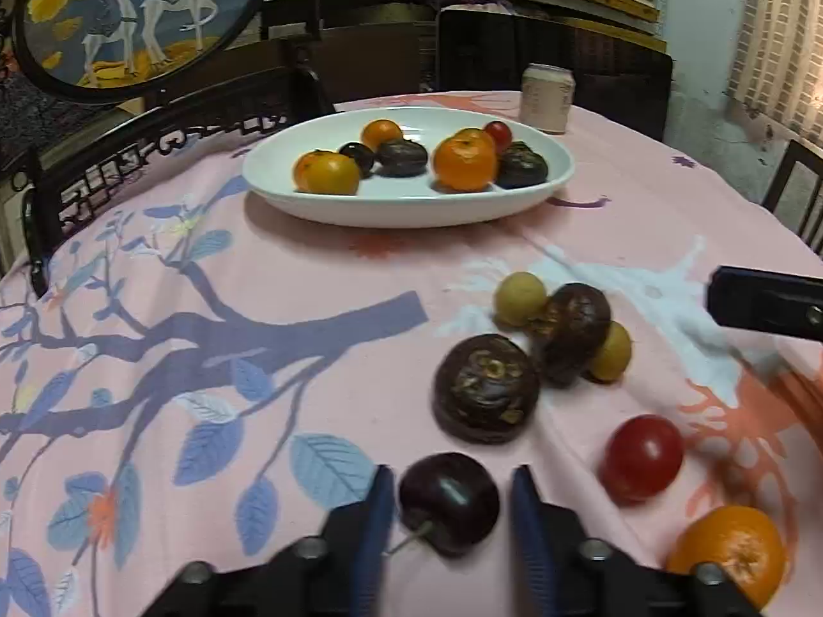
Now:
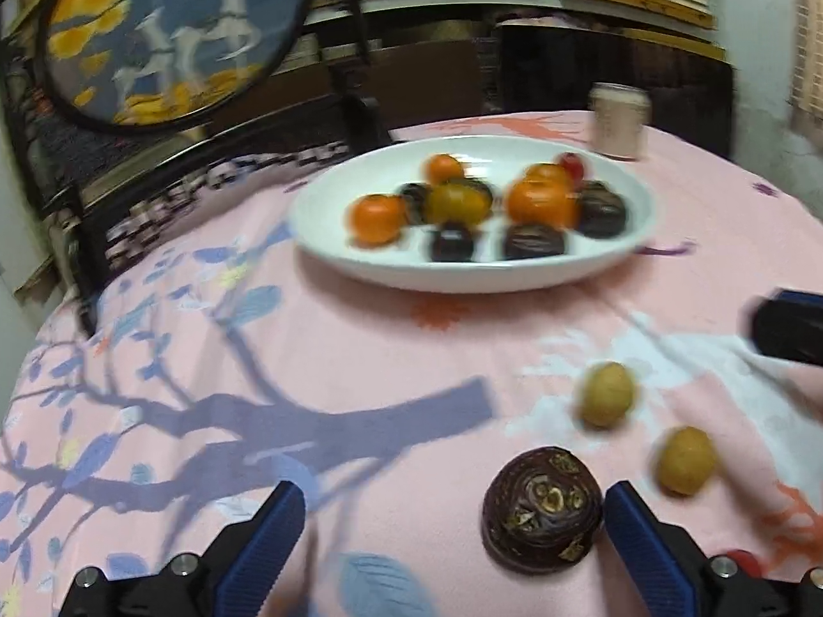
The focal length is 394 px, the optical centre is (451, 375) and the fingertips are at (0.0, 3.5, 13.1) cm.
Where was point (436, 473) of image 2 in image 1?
[379, 364]
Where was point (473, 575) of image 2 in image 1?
[418, 444]
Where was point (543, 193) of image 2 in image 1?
[470, 150]
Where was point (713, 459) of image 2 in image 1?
[629, 355]
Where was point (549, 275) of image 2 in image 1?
[471, 211]
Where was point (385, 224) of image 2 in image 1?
[329, 174]
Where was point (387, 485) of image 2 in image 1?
[334, 376]
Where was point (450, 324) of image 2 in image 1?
[386, 254]
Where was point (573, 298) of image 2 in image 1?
[494, 234]
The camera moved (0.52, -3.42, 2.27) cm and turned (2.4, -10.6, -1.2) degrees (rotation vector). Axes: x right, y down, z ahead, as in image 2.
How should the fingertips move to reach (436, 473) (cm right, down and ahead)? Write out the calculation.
In image 1: (379, 364)
Lens distortion: small
Corrected for the turn = (379, 364) rotated by (-2.4, 10.6, 1.2) degrees = (453, 380)
Parallax in y = 380 − 473 = -93 px
Pixels from centre = 380 − 375 = 5 px
Depth = (focal length × move down − pixels from centre × move ahead) / parallax = (394 × (-3.42) − 5 × 2.27) / (-93) = (-1347.48 − 11.35) / (-93) = -1358.83 / (-93) = 14.6 cm
Right of the camera ≈ -0.5 cm
Down from the camera ≈ 3.8 cm
From the fingertips = (right, down, depth) − fingertips = (-0.5, 3.8, 14.6) − (0.0, 3.5, 13.1) = (-0.5, 0.3, 1.5) cm
Between the fingers? maybe
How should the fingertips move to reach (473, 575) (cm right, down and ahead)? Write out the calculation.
In image 1: (418, 444)
Lens distortion: too large to triangulate
Estimated depth ≈ 11.5 cm
Right of the camera ≈ 0.7 cm
Down from the camera ≈ 6.5 cm
From the fingertips = (right, down, depth) − fingertips = (0.7, 6.5, 11.5) − (0.0, 3.5, 13.1) = (0.7, 3.0, -1.6) cm
Between the fingers? no
